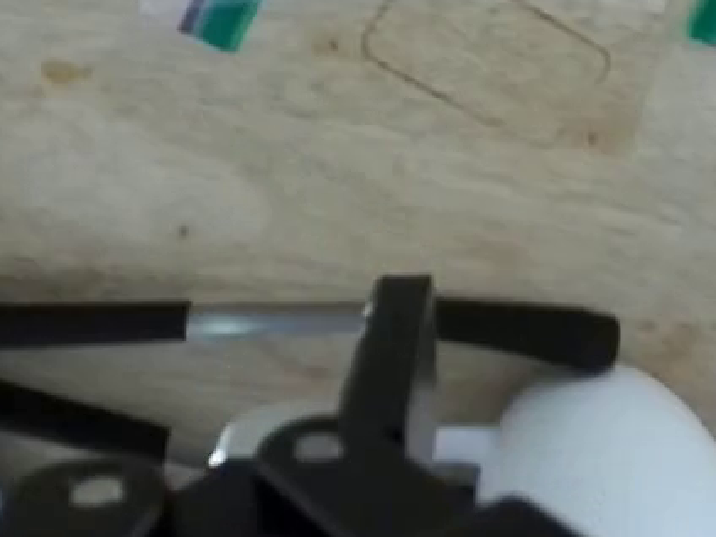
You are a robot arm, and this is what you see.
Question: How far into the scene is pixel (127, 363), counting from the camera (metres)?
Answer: 0.456

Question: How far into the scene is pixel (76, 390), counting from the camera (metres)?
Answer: 0.462

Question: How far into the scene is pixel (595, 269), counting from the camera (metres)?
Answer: 0.431

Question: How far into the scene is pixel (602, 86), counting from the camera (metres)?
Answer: 0.392

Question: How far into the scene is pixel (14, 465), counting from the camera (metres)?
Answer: 0.480

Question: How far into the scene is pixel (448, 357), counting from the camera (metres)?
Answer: 0.450

